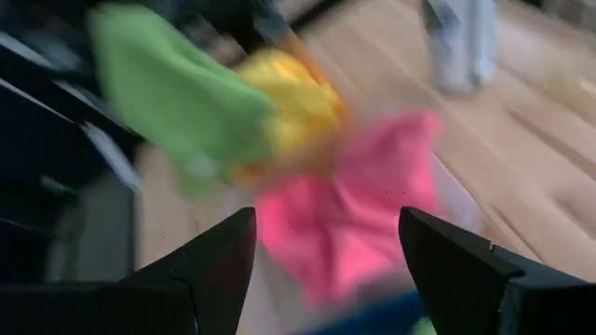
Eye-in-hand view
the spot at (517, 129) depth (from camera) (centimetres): 35.0
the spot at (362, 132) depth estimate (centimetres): 34.2
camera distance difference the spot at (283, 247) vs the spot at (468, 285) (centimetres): 29.0
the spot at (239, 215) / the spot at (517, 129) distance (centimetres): 37.8
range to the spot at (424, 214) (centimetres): 9.6
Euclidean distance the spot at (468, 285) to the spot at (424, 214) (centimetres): 3.0
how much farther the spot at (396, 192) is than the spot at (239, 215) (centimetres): 20.6
